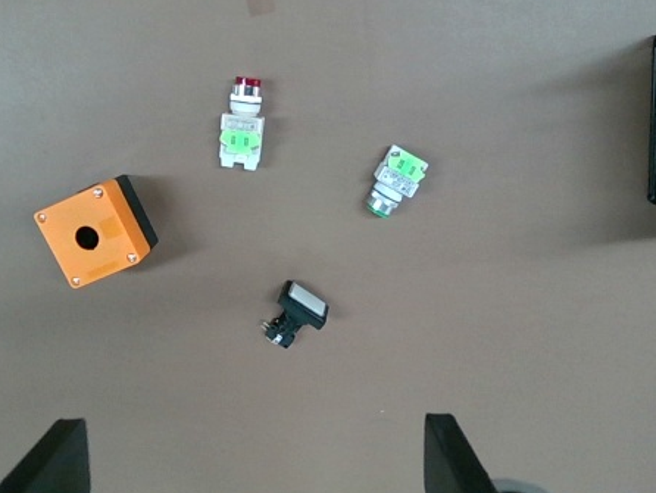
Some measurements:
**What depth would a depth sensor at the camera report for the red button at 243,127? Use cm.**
50.6

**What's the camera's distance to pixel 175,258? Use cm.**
56.3

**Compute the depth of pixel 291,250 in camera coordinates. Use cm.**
56.4

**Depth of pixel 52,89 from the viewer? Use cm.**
51.3

